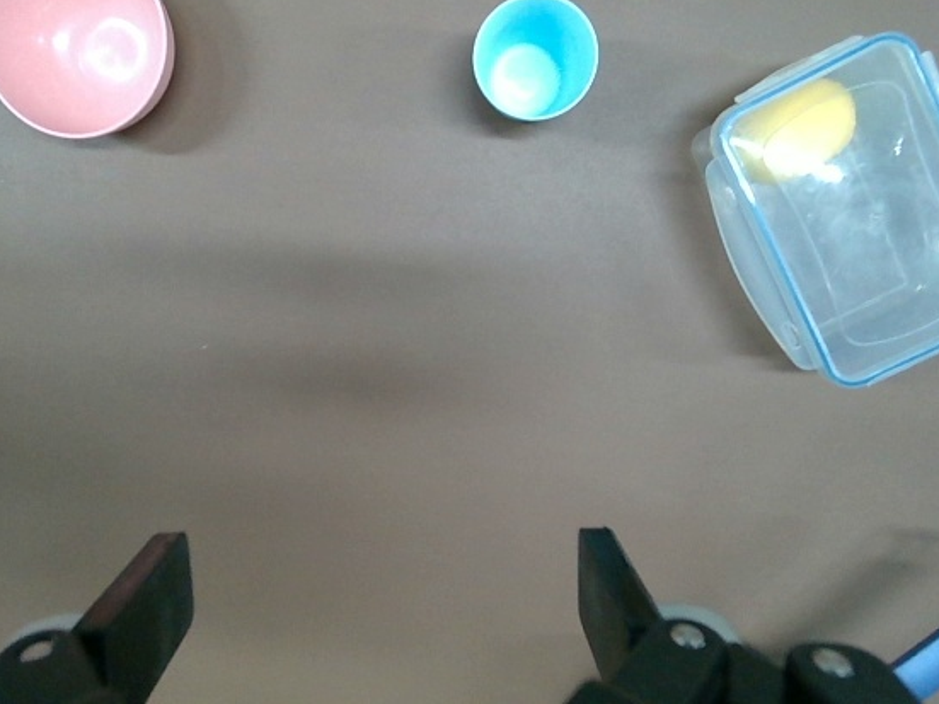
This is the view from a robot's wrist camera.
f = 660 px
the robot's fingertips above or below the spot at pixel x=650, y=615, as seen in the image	above
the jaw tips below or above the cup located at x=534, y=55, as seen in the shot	below
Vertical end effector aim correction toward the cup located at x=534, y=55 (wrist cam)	up
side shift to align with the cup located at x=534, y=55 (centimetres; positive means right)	9.0
